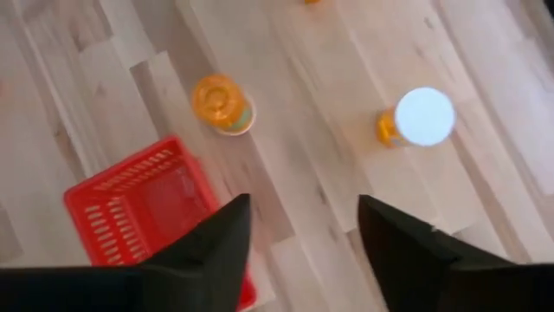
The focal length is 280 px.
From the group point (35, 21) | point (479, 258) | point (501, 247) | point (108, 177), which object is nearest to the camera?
point (479, 258)

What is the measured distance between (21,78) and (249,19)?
0.839 ft

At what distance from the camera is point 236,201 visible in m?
0.098

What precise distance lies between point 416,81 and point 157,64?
267 millimetres

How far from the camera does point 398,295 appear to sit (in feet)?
0.254

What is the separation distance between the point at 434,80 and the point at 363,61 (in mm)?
73

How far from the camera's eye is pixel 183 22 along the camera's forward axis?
0.967ft

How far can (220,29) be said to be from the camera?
29.3cm

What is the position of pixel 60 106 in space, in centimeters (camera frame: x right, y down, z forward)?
(-23.7, -5.4, 29.8)

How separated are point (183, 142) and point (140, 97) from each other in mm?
68

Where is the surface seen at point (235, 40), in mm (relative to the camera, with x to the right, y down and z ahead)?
(-48, -121, 291)

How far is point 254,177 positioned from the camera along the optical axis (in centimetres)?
28.5

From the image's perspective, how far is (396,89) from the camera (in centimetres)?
28.1

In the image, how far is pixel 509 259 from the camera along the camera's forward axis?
26.9cm

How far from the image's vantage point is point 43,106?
0.981ft

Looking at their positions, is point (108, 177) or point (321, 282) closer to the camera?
point (108, 177)

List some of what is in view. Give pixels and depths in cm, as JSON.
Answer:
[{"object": "red basket", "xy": [142, 205], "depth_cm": 28.7}, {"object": "white-capped bottle", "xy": [422, 117], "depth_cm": 21.3}]

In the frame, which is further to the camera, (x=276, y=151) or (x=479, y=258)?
(x=276, y=151)
